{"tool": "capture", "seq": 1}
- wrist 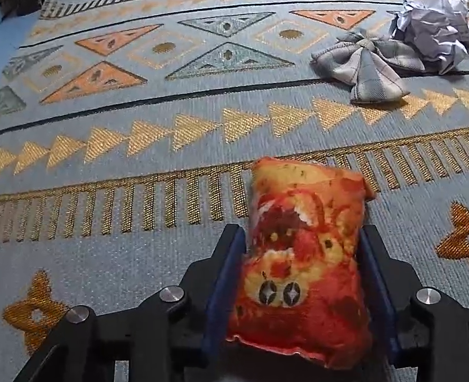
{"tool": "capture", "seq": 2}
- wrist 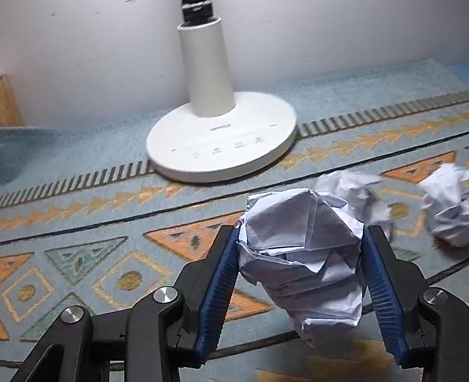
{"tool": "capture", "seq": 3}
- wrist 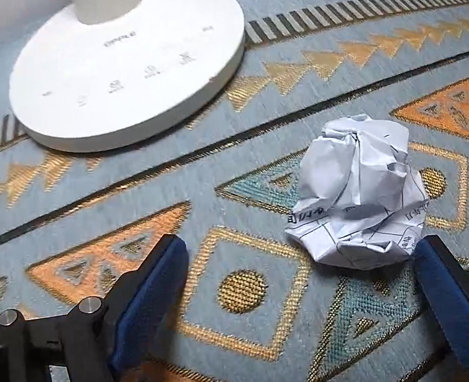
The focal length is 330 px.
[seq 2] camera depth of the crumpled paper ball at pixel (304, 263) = 0.105m
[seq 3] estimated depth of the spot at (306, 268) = 0.119m
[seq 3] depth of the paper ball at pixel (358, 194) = 0.096m
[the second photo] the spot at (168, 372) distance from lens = 0.059m
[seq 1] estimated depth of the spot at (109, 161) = 0.161m
